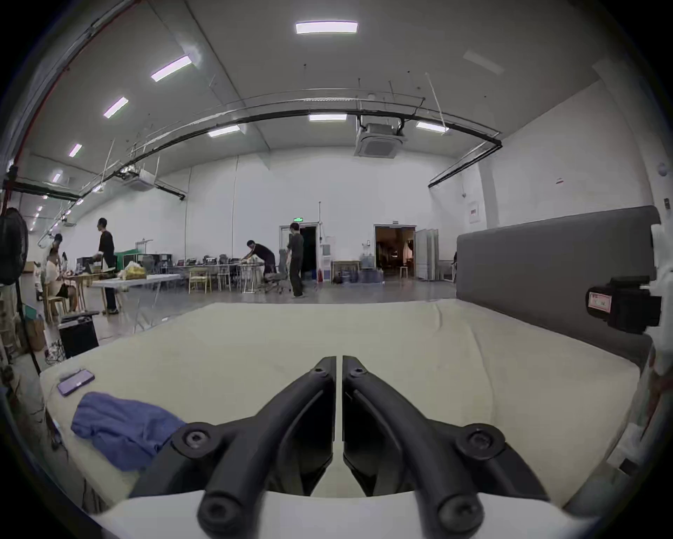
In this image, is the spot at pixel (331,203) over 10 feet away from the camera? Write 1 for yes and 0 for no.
1

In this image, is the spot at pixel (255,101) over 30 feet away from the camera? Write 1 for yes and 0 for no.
0

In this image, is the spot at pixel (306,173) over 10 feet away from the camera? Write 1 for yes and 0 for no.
1

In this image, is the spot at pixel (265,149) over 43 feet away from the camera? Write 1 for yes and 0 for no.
0

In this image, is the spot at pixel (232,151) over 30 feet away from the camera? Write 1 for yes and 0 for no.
0

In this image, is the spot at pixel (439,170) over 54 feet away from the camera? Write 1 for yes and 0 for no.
0

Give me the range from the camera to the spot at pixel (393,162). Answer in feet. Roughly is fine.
23

